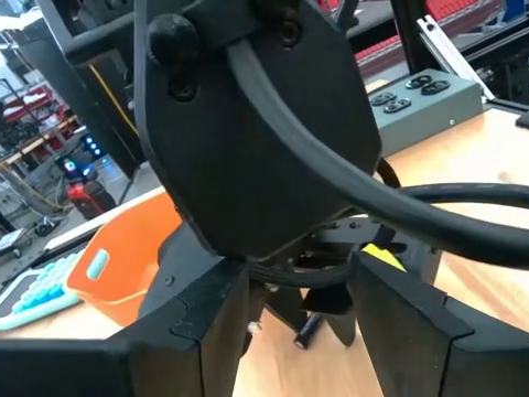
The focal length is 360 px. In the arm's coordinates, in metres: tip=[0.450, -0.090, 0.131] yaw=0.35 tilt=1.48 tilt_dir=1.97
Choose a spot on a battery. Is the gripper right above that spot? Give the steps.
Battery: at (306, 329)
Where the gripper would land: (307, 264)
Offset right in the picture ≈ -0.042 m
Offset up in the picture ≈ 0.100 m (measured in the arm's xy plane; from this camera angle, the point appears below the landing spot)
Picture right, in the arm's axes = (cos(yaw), sin(yaw)) = (cos(0.35), sin(0.35)) = (0.939, 0.343)
Picture up, in the arm's axes = (-sin(yaw), cos(yaw)) = (-0.343, 0.939)
Move = offset right · picture right + offset up · picture up = -0.042 · (0.939, 0.343) + 0.100 · (-0.343, 0.939) = (-0.074, 0.079) m
Goal = tip + move = (0.450, -0.090) + (-0.074, 0.079) = (0.376, -0.011) m
Length of the move = √((-0.074)² + 0.079²) = 0.108 m
Lined up (within 0.02 m)? 0.108 ≥ 0.02, so no
